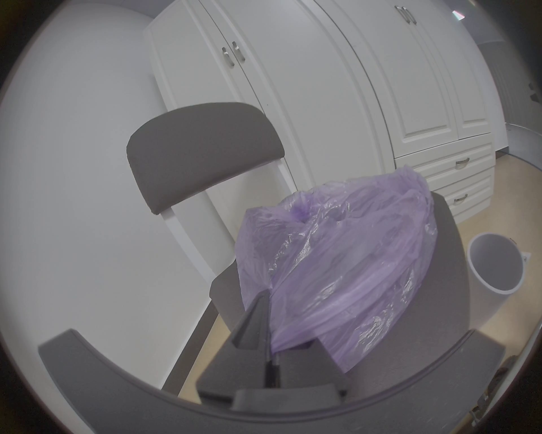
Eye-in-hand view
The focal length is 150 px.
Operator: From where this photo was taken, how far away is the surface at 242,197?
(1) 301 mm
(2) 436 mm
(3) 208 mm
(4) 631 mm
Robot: 4
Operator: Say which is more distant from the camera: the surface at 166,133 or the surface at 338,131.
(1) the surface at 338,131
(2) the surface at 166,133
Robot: 1
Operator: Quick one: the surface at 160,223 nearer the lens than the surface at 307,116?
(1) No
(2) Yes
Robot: 1
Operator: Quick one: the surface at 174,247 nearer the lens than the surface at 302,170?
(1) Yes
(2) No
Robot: 2
